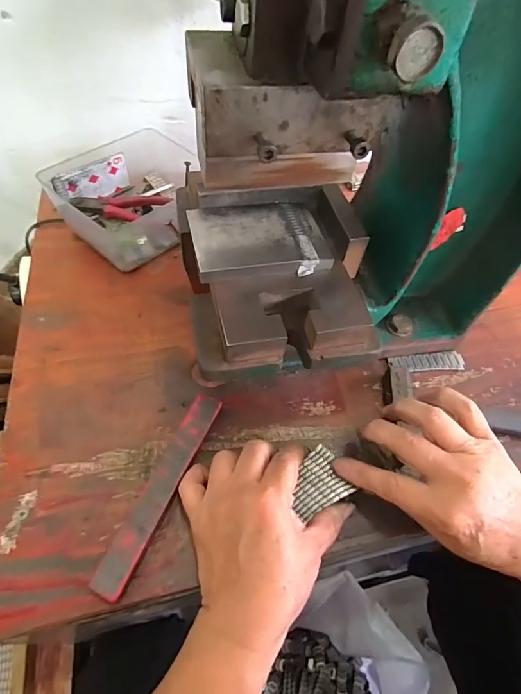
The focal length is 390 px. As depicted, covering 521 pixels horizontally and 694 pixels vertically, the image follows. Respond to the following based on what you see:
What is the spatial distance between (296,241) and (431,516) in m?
0.207

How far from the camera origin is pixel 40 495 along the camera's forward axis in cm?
28.6

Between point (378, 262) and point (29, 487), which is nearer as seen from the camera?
point (29, 487)

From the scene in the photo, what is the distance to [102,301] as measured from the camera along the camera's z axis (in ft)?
1.306

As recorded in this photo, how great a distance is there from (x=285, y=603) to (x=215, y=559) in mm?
49

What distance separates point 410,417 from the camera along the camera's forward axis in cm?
26.6

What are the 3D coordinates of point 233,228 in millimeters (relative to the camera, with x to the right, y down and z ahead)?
(-21, -89, 296)

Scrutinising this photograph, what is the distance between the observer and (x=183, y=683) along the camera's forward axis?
0.679 ft

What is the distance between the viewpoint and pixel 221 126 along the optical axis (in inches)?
8.10

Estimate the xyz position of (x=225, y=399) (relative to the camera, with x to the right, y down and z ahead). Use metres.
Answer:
(-0.030, 0.046, 0.339)

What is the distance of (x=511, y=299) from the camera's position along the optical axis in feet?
1.413

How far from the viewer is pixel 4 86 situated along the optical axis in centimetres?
43.7

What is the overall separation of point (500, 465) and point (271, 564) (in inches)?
6.31

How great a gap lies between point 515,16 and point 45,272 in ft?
1.408

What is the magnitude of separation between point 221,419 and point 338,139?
8.74 inches

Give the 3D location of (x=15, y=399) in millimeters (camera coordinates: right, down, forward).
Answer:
(-203, 44, 326)

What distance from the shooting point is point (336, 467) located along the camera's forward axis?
11.28 inches

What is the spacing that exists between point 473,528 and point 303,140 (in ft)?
0.814

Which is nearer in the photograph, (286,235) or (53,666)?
(286,235)

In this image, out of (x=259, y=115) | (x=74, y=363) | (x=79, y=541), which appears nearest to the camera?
(x=259, y=115)

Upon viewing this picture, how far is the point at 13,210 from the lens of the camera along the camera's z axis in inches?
21.47

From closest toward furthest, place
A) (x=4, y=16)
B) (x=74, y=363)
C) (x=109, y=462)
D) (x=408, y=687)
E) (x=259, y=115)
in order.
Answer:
(x=259, y=115)
(x=109, y=462)
(x=74, y=363)
(x=4, y=16)
(x=408, y=687)

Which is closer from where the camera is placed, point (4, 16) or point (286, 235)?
point (286, 235)
